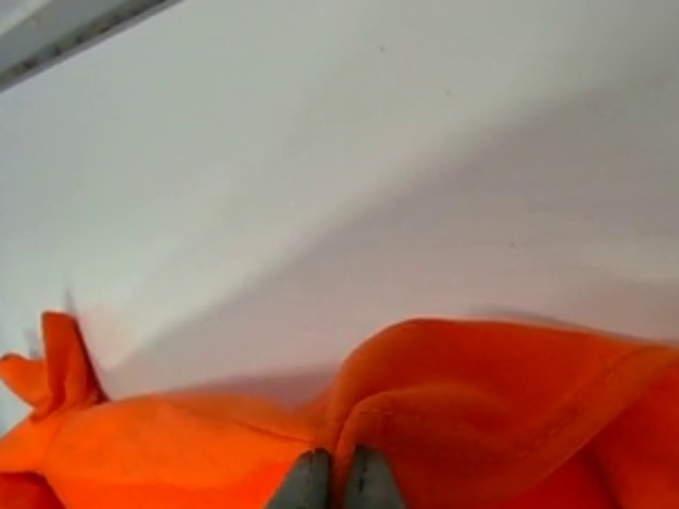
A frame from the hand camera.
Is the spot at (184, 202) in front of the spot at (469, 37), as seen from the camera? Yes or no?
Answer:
No
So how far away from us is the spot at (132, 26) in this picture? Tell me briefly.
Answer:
Roughly 17.2 inches.
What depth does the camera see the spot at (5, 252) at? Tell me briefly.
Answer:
25.8 inches, roughly.
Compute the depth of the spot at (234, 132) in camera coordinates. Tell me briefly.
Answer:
I'd estimate 13.2 inches.
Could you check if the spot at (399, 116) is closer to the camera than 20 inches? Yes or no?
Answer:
Yes
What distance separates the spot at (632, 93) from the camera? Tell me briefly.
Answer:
About 7.3 inches.
